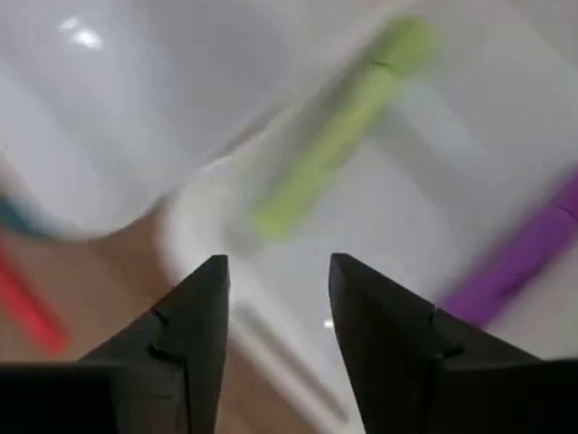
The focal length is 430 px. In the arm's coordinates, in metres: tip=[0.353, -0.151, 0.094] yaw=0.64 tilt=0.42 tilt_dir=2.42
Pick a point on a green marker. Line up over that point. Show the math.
Green marker: pixel (340, 125)
Spot straight below the gripper: (283, 248)
Gap right in the picture ≈ 0.026 m
Gap up in the picture ≈ 0.055 m
Picture right, in the arm's axes = (cos(yaw), sin(yaw)) = (cos(0.64), sin(0.64)) = (0.802, 0.597)
Picture up, in the arm's axes = (-sin(yaw), cos(yaw)) = (-0.597, 0.802)
Move = gap right * picture right + gap up * picture up = 0.026 * (0.802, 0.597) + 0.055 * (-0.597, 0.802) = (-0.012, 0.060) m
New position = tip + move = (0.353, -0.151) + (-0.012, 0.060) = (0.341, -0.091) m
Length of the move = sqrt((-0.012)^2 + 0.060^2) = 0.061 m
Already lined up (within 0.02 m)? 0.061 >= 0.02, so no
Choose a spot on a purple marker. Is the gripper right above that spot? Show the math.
Purple marker: pixel (531, 243)
Spot straight below the gripper: (283, 248)
Gap right in the picture ≈ 0.109 m
Gap up in the picture ≈ 0.004 m
Picture right, in the arm's axes = (cos(yaw), sin(yaw)) = (cos(0.64), sin(0.64)) = (0.802, 0.597)
Picture up, in the arm's axes = (-sin(yaw), cos(yaw)) = (-0.597, 0.802)
Move = gap right * picture right + gap up * picture up = 0.109 * (0.802, 0.597) + 0.004 * (-0.597, 0.802) = (0.085, 0.068) m
New position = tip + move = (0.353, -0.151) + (0.085, 0.068) = (0.438, -0.083) m
Length of the move = sqrt(0.085^2 + 0.068^2) = 0.109 m
Lined up (within 0.02 m)? 0.109 >= 0.02, so no
